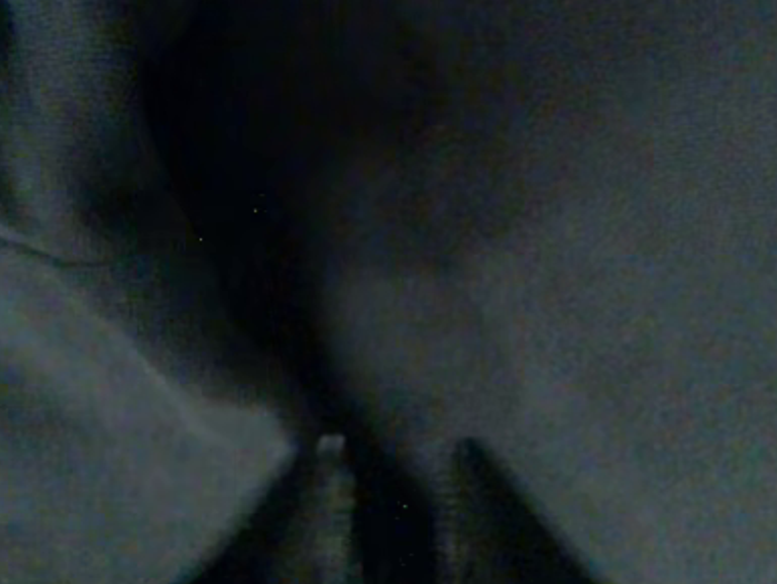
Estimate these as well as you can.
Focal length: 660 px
wrist-cam end effector alignment to the dark fabric at pixel <608, 110>: Right: 1.4 inches and up: 1.8 inches
the dark fabric at pixel <608, 110> distance along gripper axis: 1.2 inches
